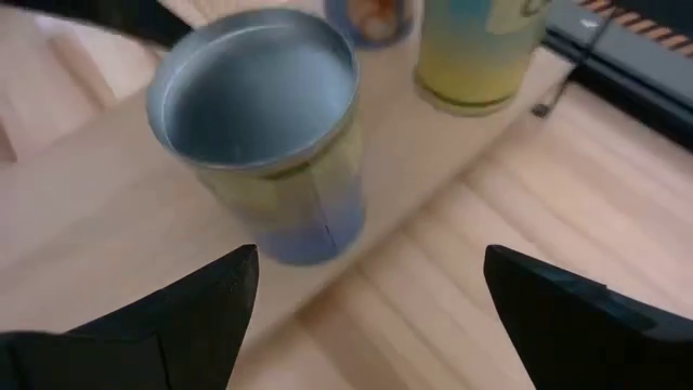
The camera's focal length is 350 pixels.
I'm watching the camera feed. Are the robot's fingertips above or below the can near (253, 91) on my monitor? Below.
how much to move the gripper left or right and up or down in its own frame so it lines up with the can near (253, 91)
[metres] Left by 0.040 metres, up by 0.048 metres.
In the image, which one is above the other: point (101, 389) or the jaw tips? The jaw tips.
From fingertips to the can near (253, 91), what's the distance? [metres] About 0.067 metres.
